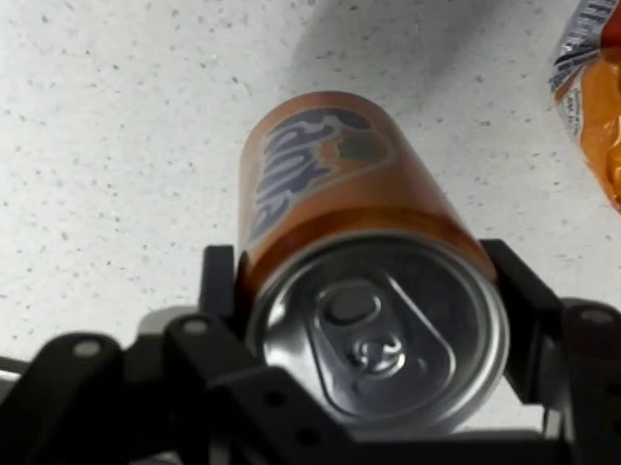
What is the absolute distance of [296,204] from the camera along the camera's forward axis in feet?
0.510

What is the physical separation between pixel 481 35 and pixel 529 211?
8.5cm

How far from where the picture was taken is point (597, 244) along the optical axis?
1.086 feet

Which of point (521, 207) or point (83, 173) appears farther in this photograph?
point (521, 207)

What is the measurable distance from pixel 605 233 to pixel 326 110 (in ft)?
0.609

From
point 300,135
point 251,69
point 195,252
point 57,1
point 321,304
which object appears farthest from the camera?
point 195,252

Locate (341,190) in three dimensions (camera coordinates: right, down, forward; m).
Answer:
(0.006, -0.009, 0.154)

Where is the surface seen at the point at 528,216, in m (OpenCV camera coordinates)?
(0.095, -0.007, 0.318)

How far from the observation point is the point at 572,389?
0.337ft

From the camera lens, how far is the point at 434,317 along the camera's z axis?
5.83 inches

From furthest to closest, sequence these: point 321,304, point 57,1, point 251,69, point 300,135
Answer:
point 251,69 → point 57,1 → point 300,135 → point 321,304

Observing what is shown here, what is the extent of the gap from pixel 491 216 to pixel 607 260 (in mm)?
63

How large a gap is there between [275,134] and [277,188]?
34mm

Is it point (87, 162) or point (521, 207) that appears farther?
point (521, 207)

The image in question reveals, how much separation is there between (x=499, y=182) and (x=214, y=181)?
0.122m

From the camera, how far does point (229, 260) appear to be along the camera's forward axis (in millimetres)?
151

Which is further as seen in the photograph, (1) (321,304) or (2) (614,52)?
(2) (614,52)

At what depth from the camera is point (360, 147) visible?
17.5 centimetres

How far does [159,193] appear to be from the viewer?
0.937ft

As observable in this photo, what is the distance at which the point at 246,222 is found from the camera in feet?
0.563

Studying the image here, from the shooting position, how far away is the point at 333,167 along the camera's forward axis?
0.543 feet

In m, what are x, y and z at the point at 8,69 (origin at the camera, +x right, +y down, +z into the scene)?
(-0.115, -0.063, 0.251)

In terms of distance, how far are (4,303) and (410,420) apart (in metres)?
0.221
